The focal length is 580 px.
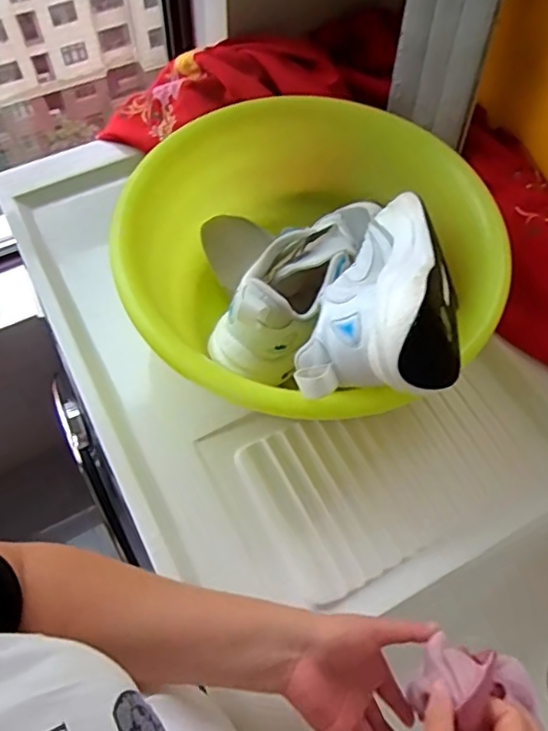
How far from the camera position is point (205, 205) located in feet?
2.317

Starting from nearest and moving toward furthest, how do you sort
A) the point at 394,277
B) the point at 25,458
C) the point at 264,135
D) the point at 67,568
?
the point at 67,568 < the point at 394,277 < the point at 264,135 < the point at 25,458

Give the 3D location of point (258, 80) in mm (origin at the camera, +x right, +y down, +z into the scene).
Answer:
(-22, -397, 796)

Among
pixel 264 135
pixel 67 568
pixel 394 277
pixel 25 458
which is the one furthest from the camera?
pixel 25 458

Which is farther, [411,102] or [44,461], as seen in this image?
[44,461]

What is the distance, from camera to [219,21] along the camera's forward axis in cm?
109.6

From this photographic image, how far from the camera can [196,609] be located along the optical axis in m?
0.442

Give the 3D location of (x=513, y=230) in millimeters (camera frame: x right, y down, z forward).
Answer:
(291, -164, 704)

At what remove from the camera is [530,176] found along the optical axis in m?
0.752

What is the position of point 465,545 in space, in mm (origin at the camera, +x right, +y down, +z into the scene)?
(195, 183, 602)

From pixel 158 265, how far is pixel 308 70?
369mm

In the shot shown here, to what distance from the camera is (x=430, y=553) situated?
0.597 m

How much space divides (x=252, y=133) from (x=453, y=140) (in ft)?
0.910

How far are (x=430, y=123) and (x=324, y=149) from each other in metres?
0.163

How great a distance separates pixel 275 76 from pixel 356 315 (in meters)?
0.475

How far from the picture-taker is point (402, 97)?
747 millimetres

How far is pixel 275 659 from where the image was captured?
0.439 metres

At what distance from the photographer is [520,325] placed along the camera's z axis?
67.7 cm

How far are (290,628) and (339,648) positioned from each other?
4.0cm

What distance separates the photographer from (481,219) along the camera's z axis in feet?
2.018

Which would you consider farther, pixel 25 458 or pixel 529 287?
pixel 25 458

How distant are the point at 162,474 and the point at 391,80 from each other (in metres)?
0.738

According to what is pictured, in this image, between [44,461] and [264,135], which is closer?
[264,135]
